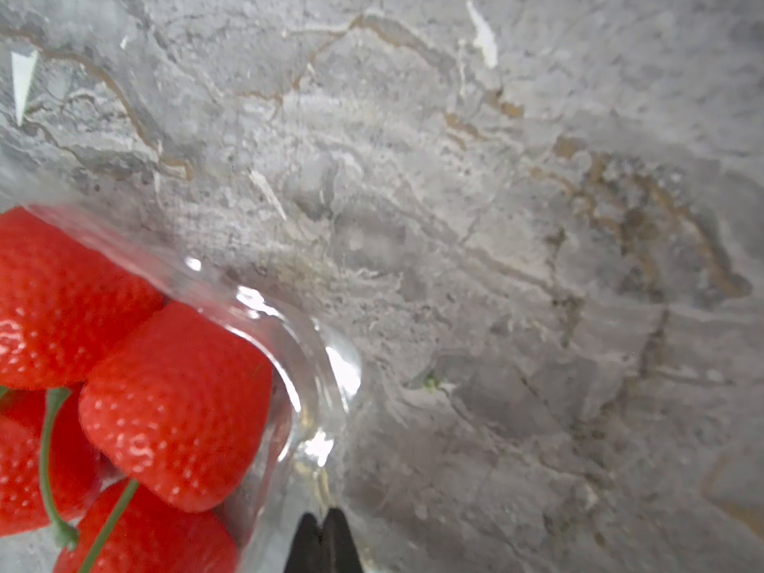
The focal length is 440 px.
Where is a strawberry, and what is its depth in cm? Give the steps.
Position in the image: (177, 394)
Endpoints: (109, 354), (253, 454)
Size in pixels = √((253 − 109)² + (454 − 354)²) = 175 px
True size ≈ 4.0 cm
Distance = focal length × true size / size in pixels = 440 × 4.0 / 175 = 10.1 cm
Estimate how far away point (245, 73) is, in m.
0.10
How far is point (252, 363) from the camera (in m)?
0.11
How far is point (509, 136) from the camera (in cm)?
8.9
